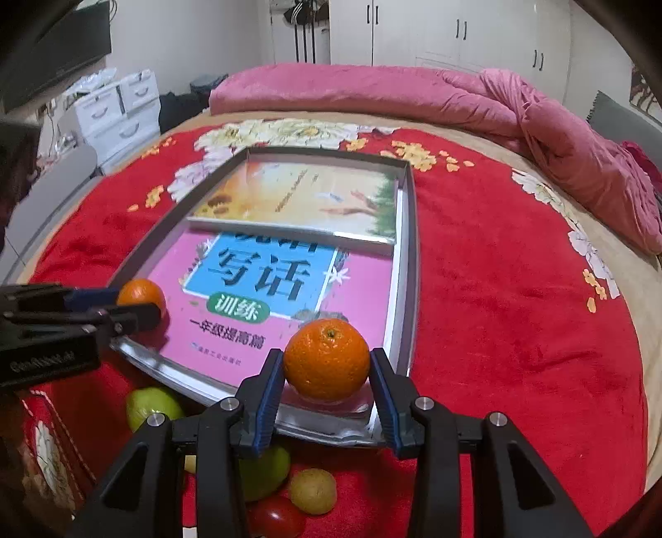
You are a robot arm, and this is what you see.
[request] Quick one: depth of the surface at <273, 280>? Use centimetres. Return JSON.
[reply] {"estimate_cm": 18.9}
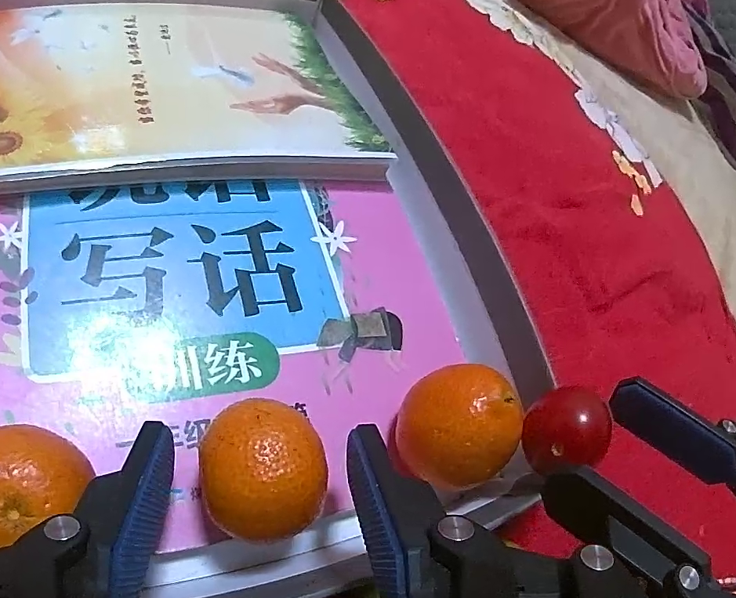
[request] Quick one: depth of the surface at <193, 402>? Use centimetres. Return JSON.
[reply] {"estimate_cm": 13.7}
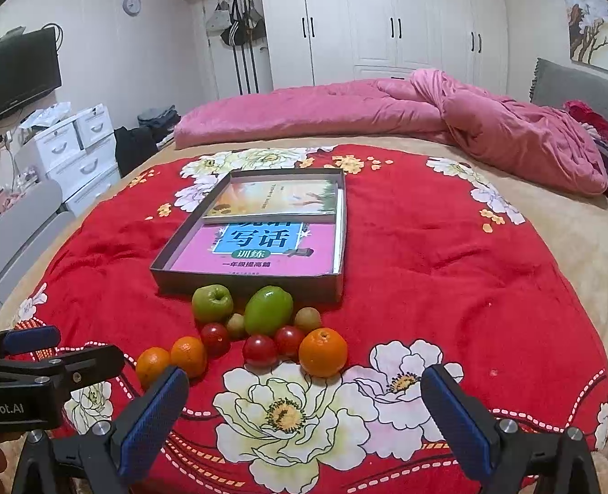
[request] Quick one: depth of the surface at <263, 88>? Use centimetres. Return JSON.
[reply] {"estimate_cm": 300.2}
